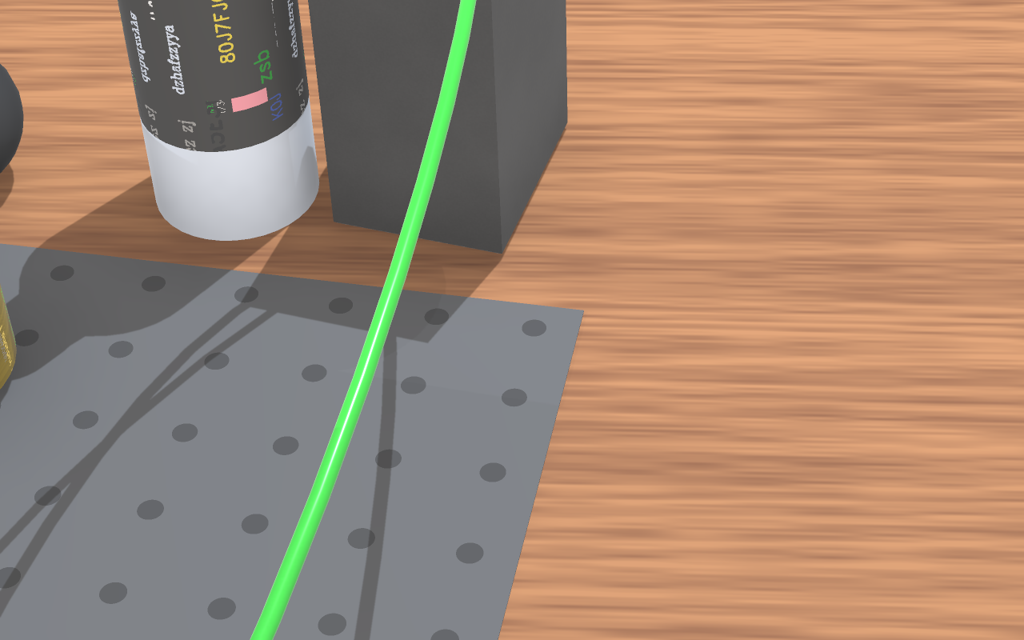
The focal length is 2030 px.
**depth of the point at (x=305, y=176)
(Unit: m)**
~0.724 m

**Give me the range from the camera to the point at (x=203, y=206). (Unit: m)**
~0.712 m

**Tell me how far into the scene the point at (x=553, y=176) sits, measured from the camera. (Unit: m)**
~0.744 m

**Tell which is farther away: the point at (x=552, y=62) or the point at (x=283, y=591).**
the point at (x=552, y=62)

